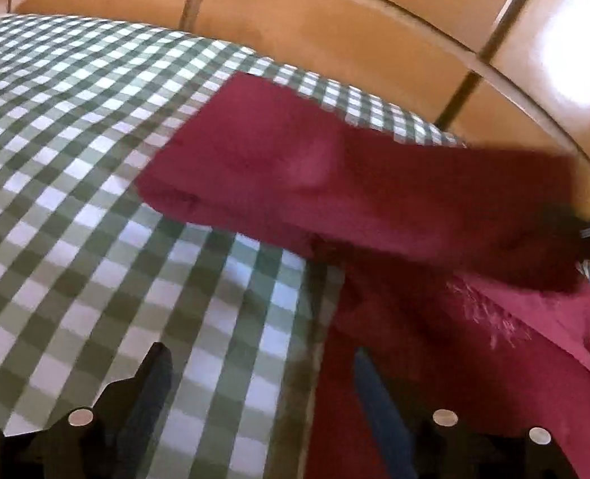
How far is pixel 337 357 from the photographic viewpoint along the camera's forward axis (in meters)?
0.17

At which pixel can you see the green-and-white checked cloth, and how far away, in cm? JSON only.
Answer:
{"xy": [11, 197], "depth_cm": 14.9}

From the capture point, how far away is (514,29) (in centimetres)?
34.5

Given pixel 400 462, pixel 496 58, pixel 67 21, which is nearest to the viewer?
pixel 400 462

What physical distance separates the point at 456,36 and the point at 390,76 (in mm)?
116

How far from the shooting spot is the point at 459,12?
0.35 metres

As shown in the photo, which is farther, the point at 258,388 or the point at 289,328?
the point at 289,328

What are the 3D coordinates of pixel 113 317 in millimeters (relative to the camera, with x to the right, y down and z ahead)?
(-77, 32, 133)

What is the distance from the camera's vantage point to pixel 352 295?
196 mm

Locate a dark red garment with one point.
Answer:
[349, 180]

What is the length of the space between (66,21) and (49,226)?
1.236ft

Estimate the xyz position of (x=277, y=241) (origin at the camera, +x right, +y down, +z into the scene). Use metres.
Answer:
(-0.010, 0.001, 0.196)

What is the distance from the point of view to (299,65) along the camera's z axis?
0.45m

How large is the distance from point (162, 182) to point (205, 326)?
0.08 metres

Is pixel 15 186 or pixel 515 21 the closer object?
pixel 15 186

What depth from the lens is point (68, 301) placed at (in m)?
0.13

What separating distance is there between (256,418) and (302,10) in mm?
464

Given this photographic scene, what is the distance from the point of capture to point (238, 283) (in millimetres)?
173

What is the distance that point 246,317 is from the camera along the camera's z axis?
0.16m
